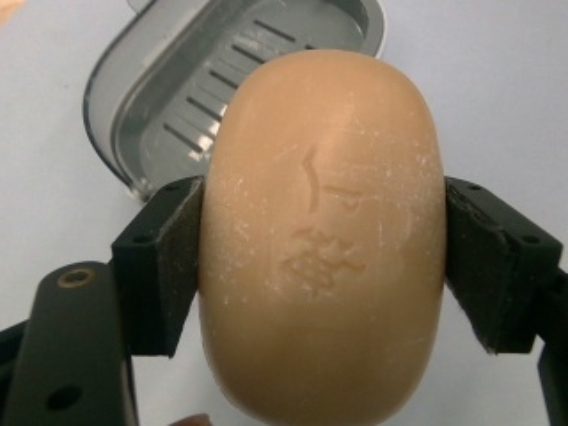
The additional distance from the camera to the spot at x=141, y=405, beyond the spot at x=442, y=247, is 9.3 cm.
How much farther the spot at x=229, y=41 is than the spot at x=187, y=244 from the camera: 8.9 cm.
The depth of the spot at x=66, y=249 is 19.6 cm.
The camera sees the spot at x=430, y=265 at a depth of 8.4 cm.
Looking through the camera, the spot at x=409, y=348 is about 7.9 cm away.
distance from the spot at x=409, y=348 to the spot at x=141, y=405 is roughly 15.2 cm
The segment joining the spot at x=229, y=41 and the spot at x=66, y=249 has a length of 13.0 cm.
